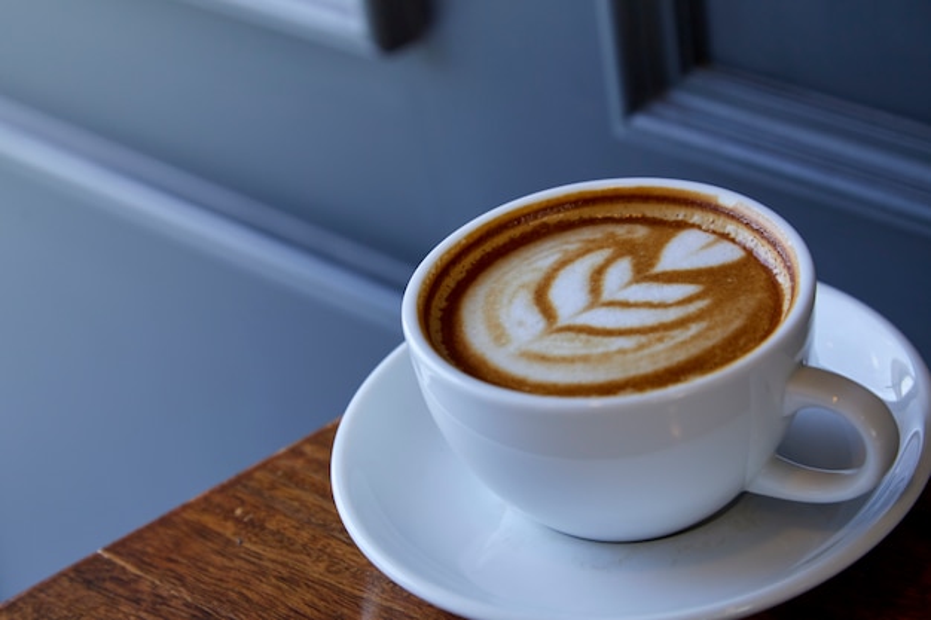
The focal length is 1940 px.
What's the camera's distance to the spot at pixel (x=586, y=341) in cm?
roughly 47.1 cm
What's the depth of the white ceramic cup at pixel (x=652, y=428) in this frame in cm?
roughly 44.0 cm
how far away is the cup handle at pixel (x=861, y=421) from the camera in this shot
I need it in cm.
roughly 44.3 cm
How far would I have to move to get from the spot at pixel (x=466, y=405) to the cup rim at pixel (x=678, y=388) in a straight line in cm?
roughly 5.3 cm
How far from the camera would you say the coffee cup at pixel (x=629, y=357) is in cm?
roughly 46.0 cm
If you measured straight from the coffee cup at pixel (x=629, y=357) to the white ceramic cup at pixel (x=652, y=428) with a ruler, what would you get in cm?
roughly 2.6 cm
Which has the larger distance to the camera, the spot at pixel (x=897, y=17) or the cup rim at pixel (x=678, y=388)?
the spot at pixel (x=897, y=17)
dist the spot at pixel (x=897, y=17) to the cup handle at pixel (x=861, y=421) in cm?
roughly 18.5 cm
